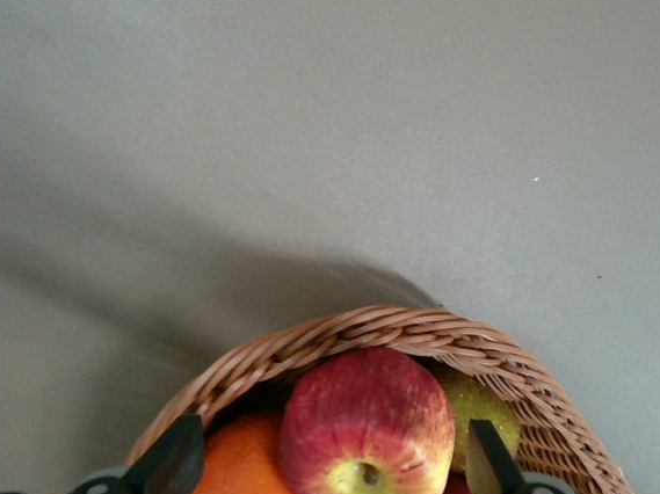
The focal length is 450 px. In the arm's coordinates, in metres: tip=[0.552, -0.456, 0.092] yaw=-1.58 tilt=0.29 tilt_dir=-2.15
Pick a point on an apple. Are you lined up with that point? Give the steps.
Apple: pixel (367, 429)
Where the gripper would land: (336, 445)
Offset right in the picture ≈ 0.011 m
Offset up in the picture ≈ 0.008 m
Picture right, in the arm's axes = (cos(yaw), sin(yaw)) = (cos(-1.58), sin(-1.58)) = (-0.009, -1.000)
Picture up, in the arm's axes = (-sin(yaw), cos(yaw)) = (1.000, -0.009)
Move = offset right × picture right + offset up × picture up = 0.011 × (-0.009, -1.000) + 0.008 × (1.000, -0.009) = (0.008, -0.011) m
New position = tip + move = (0.552, -0.456) + (0.008, -0.011) = (0.560, -0.467) m
Distance to move = √(0.008² + (-0.011)²) = 0.014 m
Lined up (within 0.02 m)? 0.014 < 0.02, so yes
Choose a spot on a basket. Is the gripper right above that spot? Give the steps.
Basket: pixel (253, 375)
Where the gripper would land: (336, 445)
Offset right in the picture ≈ -0.028 m
Offset up in the picture ≈ 0.017 m
Picture right, in the arm's axes = (cos(yaw), sin(yaw)) = (cos(-1.58), sin(-1.58)) = (-0.009, -1.000)
Picture up, in the arm's axes = (-sin(yaw), cos(yaw)) = (1.000, -0.009)
Move = offset right × picture right + offset up × picture up = -0.028 × (-0.009, -1.000) + 0.017 × (1.000, -0.009) = (0.017, 0.028) m
New position = tip + move = (0.552, -0.456) + (0.017, 0.028) = (0.569, -0.428) m
Distance to move = √(0.017² + 0.028²) = 0.033 m
Lined up (within 0.02 m)? 0.033 ≥ 0.02, so no
